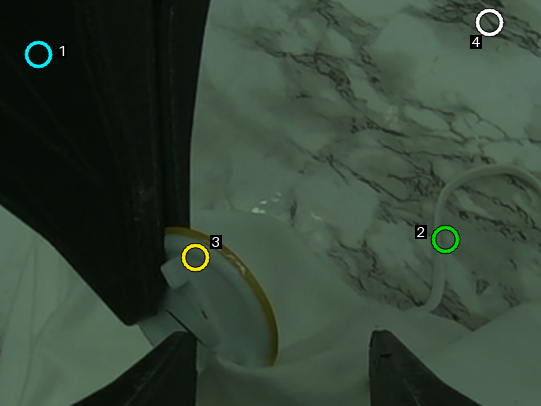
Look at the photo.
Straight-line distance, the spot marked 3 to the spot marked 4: 23.3 cm.
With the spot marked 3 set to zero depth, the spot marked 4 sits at 17.1 cm.
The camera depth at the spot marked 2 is 26.6 cm.
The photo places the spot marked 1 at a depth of 12.4 cm.
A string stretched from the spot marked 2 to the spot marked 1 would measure 18.9 cm.
